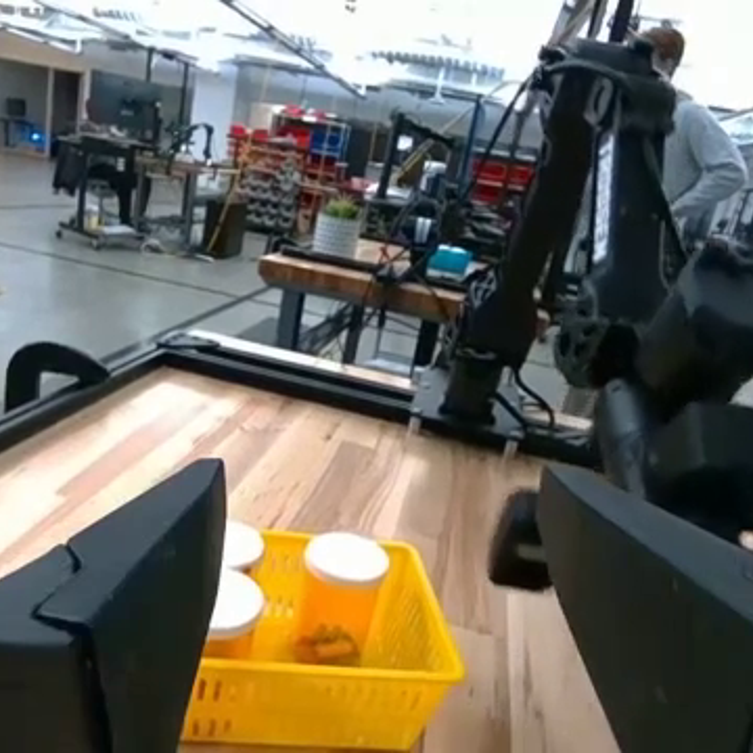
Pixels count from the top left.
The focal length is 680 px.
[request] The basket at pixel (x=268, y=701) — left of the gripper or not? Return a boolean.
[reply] True
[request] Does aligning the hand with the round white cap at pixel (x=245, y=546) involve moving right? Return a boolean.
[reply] False
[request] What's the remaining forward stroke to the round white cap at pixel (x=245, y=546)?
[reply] 8.5 in.
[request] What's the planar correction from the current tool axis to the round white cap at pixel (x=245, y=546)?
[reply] Left 2.2 in, then down 6.0 in.
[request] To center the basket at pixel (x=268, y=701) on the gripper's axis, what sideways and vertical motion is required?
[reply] Left 1.5 in, then down 7.3 in.
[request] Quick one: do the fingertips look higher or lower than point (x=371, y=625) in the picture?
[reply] Higher.
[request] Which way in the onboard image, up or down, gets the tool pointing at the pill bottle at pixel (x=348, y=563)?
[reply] Down.
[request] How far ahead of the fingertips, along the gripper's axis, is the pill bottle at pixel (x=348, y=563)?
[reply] 8.5 in.
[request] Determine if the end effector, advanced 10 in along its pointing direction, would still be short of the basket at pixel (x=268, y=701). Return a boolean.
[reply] False
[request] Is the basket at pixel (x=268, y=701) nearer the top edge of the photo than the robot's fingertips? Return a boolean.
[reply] False.
